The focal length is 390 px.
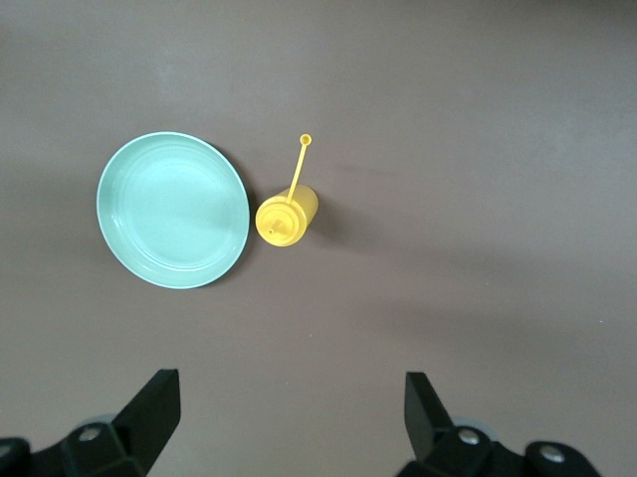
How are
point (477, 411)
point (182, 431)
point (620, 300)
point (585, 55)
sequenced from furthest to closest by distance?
point (182, 431), point (477, 411), point (620, 300), point (585, 55)

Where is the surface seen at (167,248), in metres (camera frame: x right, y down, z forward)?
(-0.205, 0.012, 0.513)

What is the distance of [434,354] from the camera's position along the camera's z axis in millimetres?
521

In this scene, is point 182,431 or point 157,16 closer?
point 157,16

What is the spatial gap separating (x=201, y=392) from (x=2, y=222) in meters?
0.37

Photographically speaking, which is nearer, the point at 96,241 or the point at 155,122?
the point at 155,122

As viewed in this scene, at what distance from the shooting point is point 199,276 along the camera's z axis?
0.51 metres

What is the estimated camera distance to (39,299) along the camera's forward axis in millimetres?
553

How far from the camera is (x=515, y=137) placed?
17.97 inches

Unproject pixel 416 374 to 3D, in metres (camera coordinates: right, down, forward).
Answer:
(0.035, 0.049, 0.141)

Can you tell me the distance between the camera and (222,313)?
0.53 m

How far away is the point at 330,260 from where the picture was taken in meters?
0.51

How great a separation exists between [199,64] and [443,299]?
0.43 meters

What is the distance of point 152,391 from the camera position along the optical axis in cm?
13.0

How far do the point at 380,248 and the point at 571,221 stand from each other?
0.24m

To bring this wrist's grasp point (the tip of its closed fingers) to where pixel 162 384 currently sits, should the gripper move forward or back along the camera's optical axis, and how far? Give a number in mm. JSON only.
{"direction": "back", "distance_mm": 29}

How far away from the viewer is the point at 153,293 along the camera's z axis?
53.7cm

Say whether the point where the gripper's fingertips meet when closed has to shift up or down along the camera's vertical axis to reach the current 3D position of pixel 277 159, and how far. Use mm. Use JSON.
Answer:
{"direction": "up", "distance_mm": 161}

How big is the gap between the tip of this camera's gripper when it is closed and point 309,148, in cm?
35.8

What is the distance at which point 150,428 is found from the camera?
0.12m

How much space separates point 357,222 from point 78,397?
1.645 feet

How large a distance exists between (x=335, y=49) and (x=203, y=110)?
178mm

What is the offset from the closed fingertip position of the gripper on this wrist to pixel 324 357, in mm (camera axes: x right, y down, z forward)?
(16, 103, 371)

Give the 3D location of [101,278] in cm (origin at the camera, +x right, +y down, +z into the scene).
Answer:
(-30.9, 5.4, 53.8)

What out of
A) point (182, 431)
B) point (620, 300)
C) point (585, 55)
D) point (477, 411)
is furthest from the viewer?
point (182, 431)

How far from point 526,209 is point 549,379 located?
238mm

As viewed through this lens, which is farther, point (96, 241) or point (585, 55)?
point (96, 241)
